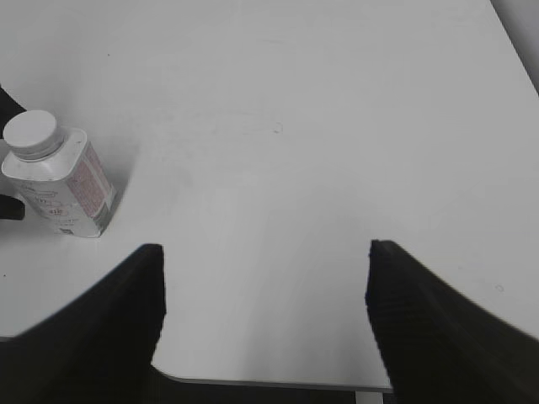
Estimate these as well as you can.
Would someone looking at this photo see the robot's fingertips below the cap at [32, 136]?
yep

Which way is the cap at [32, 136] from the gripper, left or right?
left

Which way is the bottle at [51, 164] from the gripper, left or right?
left

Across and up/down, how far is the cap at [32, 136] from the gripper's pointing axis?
left by 6.7 inches; down by 0.8 inches

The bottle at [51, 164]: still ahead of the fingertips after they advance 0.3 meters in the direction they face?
nope

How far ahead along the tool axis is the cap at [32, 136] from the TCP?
8.0 inches

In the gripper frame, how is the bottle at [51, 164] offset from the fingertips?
left by 6.5 inches; down by 1.8 inches; forward by 8.2 inches

